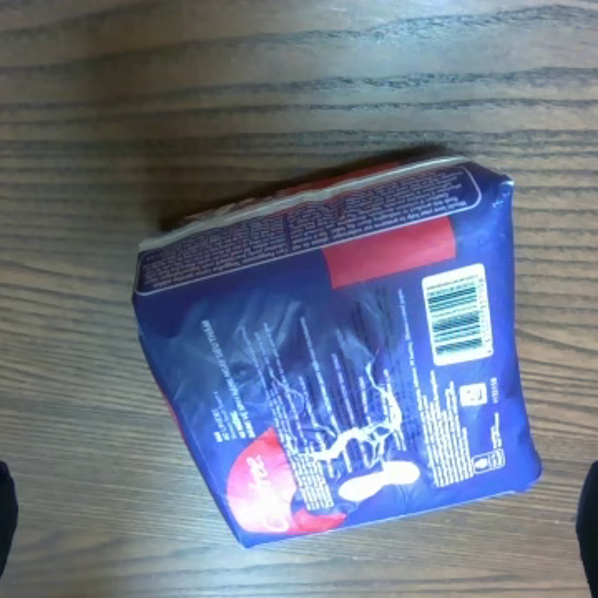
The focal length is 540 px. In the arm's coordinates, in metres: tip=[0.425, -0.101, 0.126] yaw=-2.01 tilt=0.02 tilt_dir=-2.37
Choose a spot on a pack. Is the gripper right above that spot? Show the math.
Pack: at (323, 298)
Where the gripper would land: (277, 302)
Error right in the picture: about 0.013 m
Error up in the picture: about 0.002 m
Picture right, in the arm's axes = (cos(yaw), sin(yaw)) = (cos(-2.01), sin(-2.01)) = (-0.425, -0.905)
Picture up, in the arm's axes = (-sin(yaw), cos(yaw)) = (0.905, -0.425)
Move = error right * picture right + error up * picture up = 0.013 * (-0.425, -0.905) + 0.002 * (0.905, -0.425) = (-0.004, -0.013) m
New position = tip + move = (0.425, -0.101) + (-0.004, -0.013) = (0.421, -0.114) m
Length of the move = sqrt((-0.004)^2 + (-0.013)^2) = 0.014 m
Lined up (within 0.02 m)? 0.014 < 0.02, so yes
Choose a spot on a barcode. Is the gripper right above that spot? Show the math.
Barcode: at (455, 289)
Where the gripper would land: (277, 302)
Error right in the picture: about 0.052 m
Error up in the picture: about 0.005 m
Picture right, in the arm's axes = (cos(yaw), sin(yaw)) = (cos(-2.01), sin(-2.01)) = (-0.425, -0.905)
Picture up, in the arm's axes = (-sin(yaw), cos(yaw)) = (0.905, -0.425)
Move = error right * picture right + error up * picture up = 0.052 * (-0.425, -0.905) + 0.005 * (0.905, -0.425) = (-0.018, -0.049) m
New position = tip + move = (0.425, -0.101) + (-0.018, -0.049) = (0.407, -0.150) m
Length of the move = sqrt((-0.018)^2 + (-0.049)^2) = 0.052 m
Lined up (within 0.02 m)? 0.052 >= 0.02, so no
